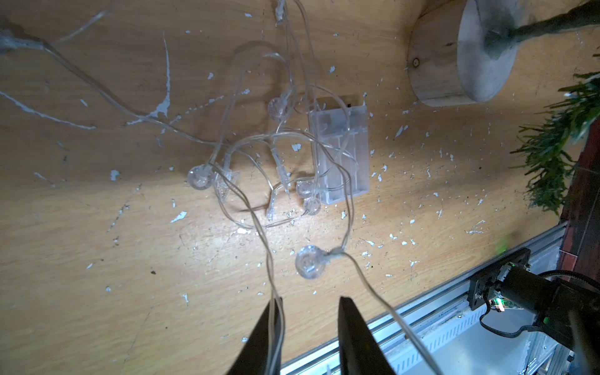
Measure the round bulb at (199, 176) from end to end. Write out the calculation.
Actual size ≈ 1.7 cm
Opposite edges: (199, 165), (199, 189)
Size in the image = 189 − 165 = 24 px
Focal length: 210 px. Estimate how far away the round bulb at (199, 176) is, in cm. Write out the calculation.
Depth = focal length × actual size ÷ size in the image = 210 × 1.7 ÷ 24 = 14.9 cm
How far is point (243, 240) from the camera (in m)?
0.18
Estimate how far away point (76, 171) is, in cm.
12.8
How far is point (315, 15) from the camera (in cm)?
16.7
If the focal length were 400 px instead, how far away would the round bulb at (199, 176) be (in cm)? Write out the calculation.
Depth = focal length × actual size ÷ size in the image = 400 × 1.7 ÷ 24 = 28.3 cm
